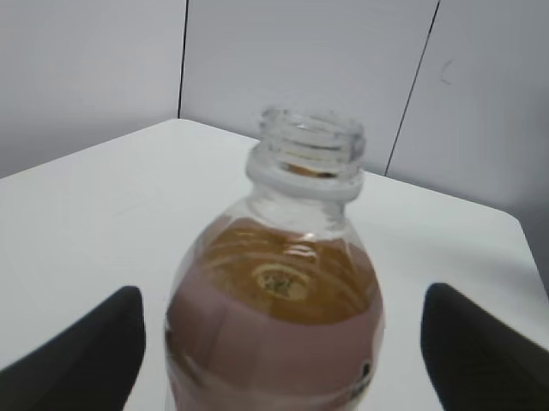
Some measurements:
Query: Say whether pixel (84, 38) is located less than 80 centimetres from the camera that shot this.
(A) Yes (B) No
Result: (A) Yes
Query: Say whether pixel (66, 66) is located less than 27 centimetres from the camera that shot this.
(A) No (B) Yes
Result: (A) No
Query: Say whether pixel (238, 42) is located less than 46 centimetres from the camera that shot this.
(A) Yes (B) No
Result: (B) No
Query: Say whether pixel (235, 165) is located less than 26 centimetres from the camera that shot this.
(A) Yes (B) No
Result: (B) No
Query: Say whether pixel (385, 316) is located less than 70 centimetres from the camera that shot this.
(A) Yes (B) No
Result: (A) Yes
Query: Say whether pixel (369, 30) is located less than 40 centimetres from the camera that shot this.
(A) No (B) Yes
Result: (A) No
